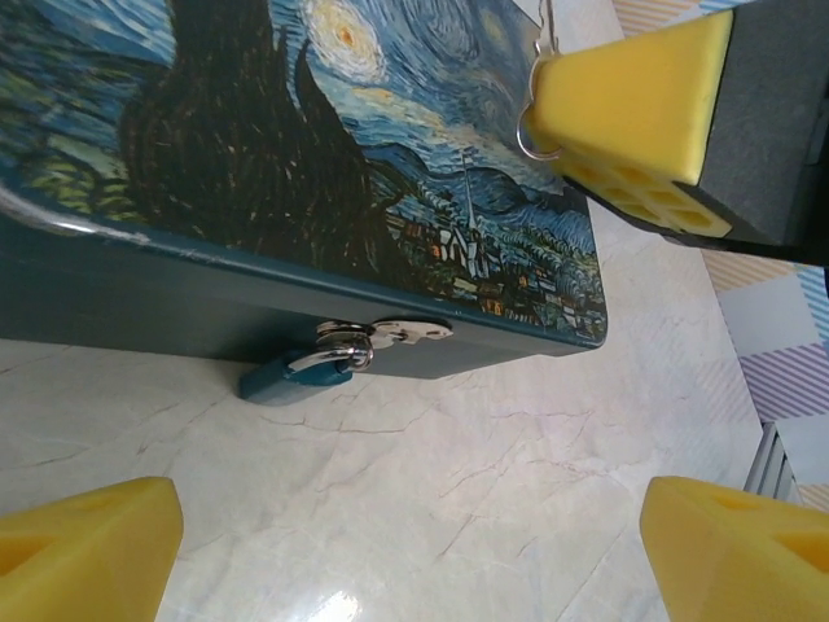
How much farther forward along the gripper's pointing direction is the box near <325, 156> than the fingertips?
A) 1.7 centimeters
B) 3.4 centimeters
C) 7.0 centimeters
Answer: B)
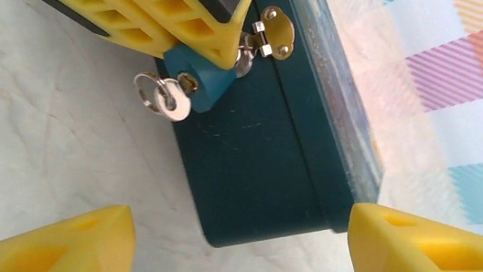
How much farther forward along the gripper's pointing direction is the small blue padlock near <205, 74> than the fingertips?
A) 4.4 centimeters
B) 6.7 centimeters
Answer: A)
